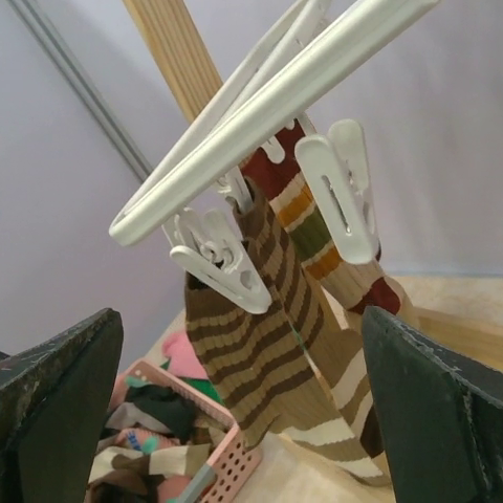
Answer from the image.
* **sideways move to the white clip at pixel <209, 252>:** left: 17 mm
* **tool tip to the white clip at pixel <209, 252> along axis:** 59 mm
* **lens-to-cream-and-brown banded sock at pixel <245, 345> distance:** 312 mm
